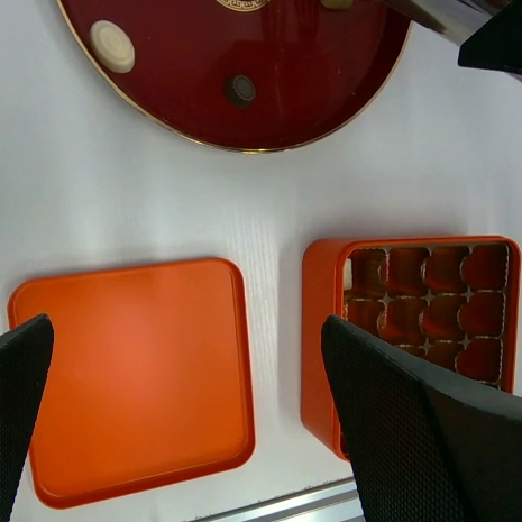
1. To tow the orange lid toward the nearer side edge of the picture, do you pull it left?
yes
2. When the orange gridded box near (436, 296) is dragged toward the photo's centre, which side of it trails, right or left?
right
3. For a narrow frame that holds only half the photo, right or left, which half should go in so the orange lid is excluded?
right
